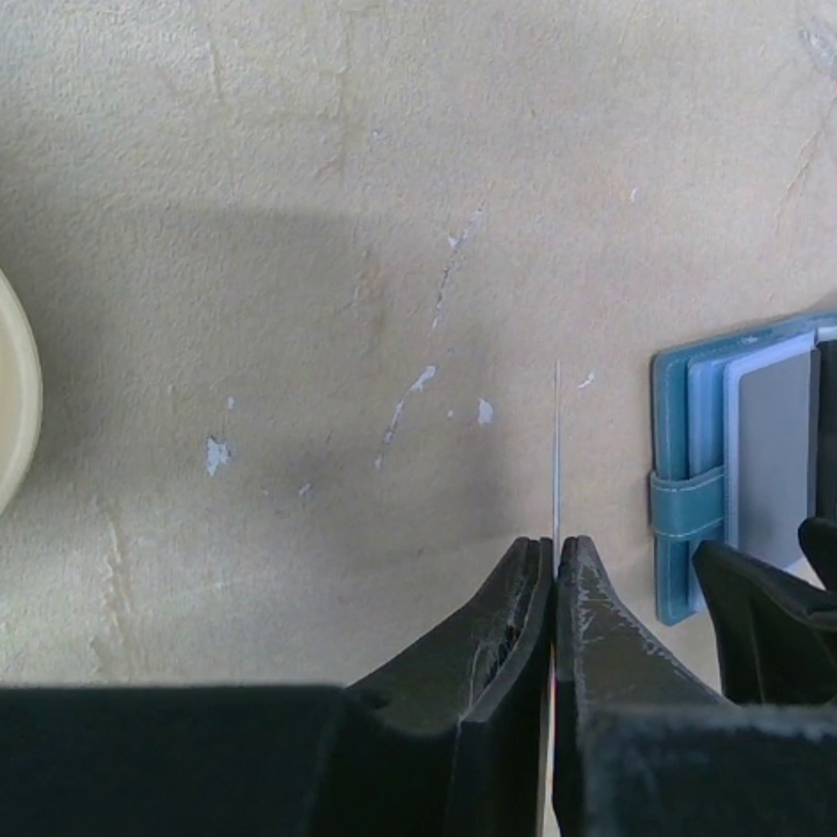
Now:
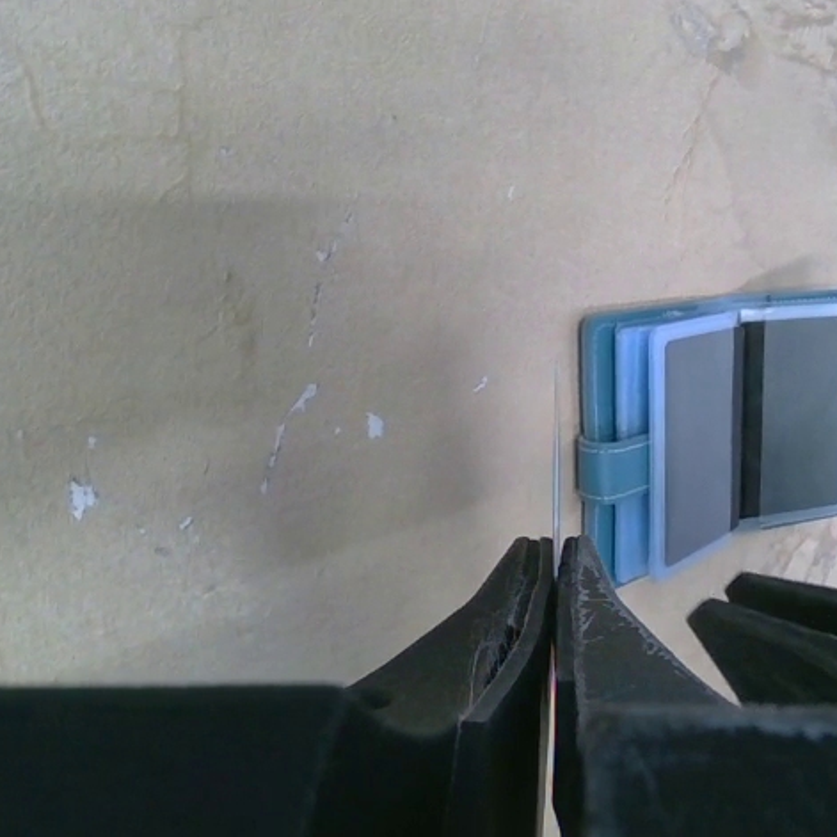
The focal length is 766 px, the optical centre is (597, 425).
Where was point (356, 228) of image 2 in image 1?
[487, 217]
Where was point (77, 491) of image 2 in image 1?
[213, 448]
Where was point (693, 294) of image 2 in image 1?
[796, 309]
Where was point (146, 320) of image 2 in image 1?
[290, 290]
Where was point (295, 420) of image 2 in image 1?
[413, 399]
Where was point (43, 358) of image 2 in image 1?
[197, 318]
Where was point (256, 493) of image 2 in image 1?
[371, 466]
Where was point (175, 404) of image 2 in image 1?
[307, 373]
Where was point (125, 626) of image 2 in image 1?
[241, 582]
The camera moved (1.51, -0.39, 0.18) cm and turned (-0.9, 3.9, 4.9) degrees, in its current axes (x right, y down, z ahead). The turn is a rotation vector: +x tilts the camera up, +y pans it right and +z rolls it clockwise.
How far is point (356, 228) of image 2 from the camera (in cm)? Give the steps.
Same point in image 1: (487, 217)
Lens distortion: small
Corrected for the turn = (487, 217) rotated by (0.9, -3.9, -4.9) degrees = (414, 214)
Parallax in x = 414 − 356 = 58 px
Pixels from centre = 414 − 597 = -183 px
Depth = (focal length × move right − pixels from centre × move ahead) ÷ parallax = (766 × 1.51 − (-183) × 0.18) ÷ 58 = (1156.66 − (-32.94)) ÷ 58 = 1189.6 ÷ 58 = 20.5 cm
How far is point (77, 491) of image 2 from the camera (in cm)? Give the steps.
Same point in image 1: (213, 448)
Lens distortion: small
Corrected for the turn = (213, 448) rotated by (0.9, -3.9, -4.9) degrees = (149, 473)
Parallax in x = 149 − 77 = 72 px
Pixels from centre = 149 − 597 = -448 px
Depth = (focal length × move right − pixels from centre × move ahead) ÷ parallax = (766 × 1.51 − (-448) × 0.18) ÷ 72 = (1156.66 − (-80.64)) ÷ 72 = 1237.3 ÷ 72 = 17.2 cm
